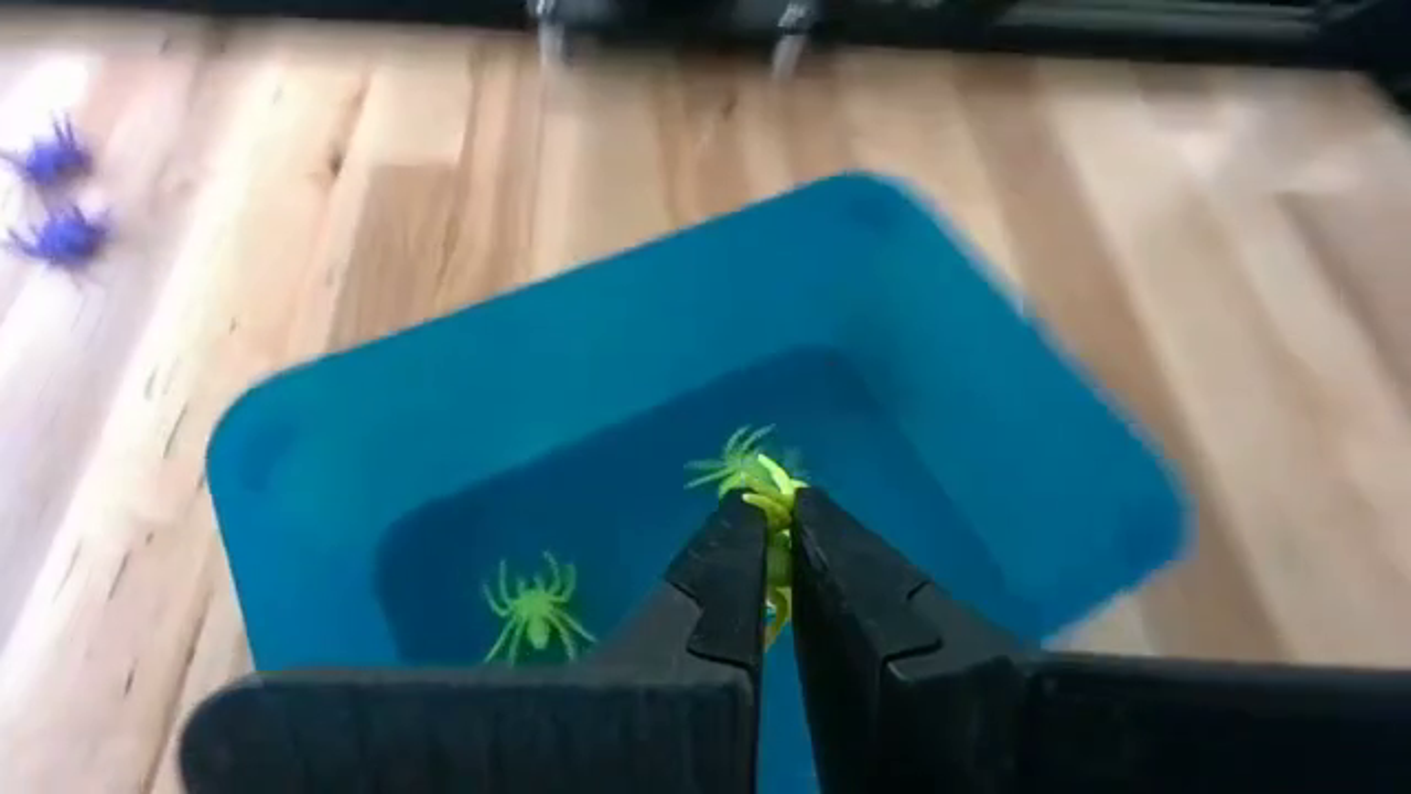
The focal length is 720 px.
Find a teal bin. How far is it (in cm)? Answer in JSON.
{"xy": [472, 444], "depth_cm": 20.2}
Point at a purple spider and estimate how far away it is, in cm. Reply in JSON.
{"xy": [67, 239], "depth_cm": 24.9}
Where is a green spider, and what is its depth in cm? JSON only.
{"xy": [536, 616], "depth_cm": 19.5}
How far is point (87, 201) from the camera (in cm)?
25.9
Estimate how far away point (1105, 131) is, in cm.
33.0
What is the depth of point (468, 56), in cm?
32.0
